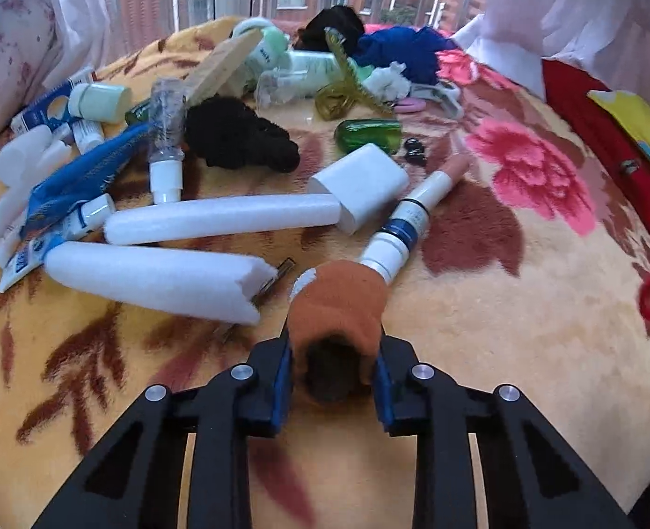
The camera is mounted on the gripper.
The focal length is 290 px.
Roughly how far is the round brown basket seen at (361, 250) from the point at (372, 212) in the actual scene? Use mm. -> I don't see the round brown basket anywhere in the frame.
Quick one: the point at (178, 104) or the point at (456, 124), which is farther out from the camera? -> the point at (456, 124)
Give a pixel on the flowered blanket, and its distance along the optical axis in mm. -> (496, 320), 144 millimeters
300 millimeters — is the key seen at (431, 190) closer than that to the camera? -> I don't see a key.
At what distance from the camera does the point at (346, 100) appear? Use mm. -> 220 millimeters
